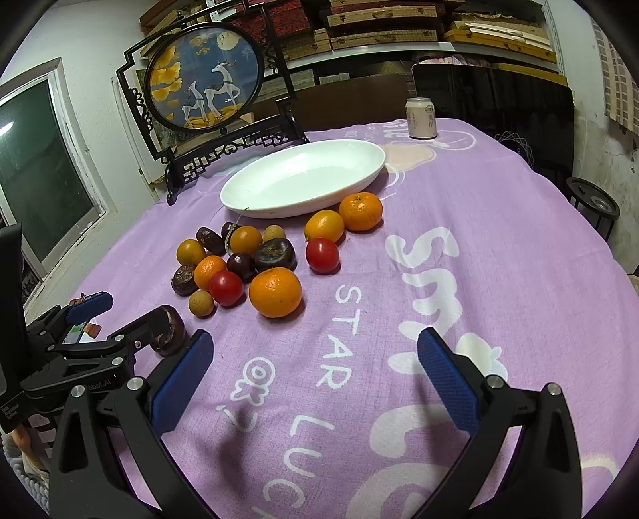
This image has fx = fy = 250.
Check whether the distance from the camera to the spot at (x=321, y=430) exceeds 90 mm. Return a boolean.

true

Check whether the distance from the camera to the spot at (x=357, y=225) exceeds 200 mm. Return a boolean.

true

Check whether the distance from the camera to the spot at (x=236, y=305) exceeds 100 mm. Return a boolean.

true

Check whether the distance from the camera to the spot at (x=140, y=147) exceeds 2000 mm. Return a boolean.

false

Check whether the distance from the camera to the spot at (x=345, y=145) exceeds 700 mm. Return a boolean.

false

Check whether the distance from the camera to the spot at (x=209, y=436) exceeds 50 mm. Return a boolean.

true

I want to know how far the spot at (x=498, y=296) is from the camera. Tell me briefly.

The z-distance from the camera to the spot at (x=498, y=296) is 147 mm.

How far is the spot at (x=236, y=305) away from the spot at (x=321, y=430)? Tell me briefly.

The spot at (x=321, y=430) lies at a distance from the spot at (x=236, y=305) of about 136 mm.

